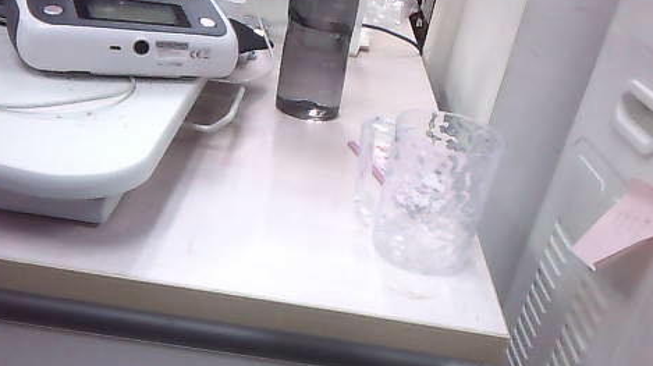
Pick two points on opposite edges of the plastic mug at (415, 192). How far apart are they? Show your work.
Physical size ≈ 11.6 cm
Edge pixels: (393, 263), (441, 111)
Size in pixels = √((441 - 393)² + (263 - 111)²) = 159 px
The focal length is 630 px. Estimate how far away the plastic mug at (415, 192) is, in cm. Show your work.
Distance from the camera = focal length × physical size / size in pixels = 630 × 11.6 / 159 = 46.0 cm
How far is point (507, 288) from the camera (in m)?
0.763
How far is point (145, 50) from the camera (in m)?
0.499
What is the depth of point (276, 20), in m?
0.901
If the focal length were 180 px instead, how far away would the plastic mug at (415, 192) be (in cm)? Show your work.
Distance from the camera = focal length × physical size / size in pixels = 180 × 11.6 / 159 = 13.1 cm
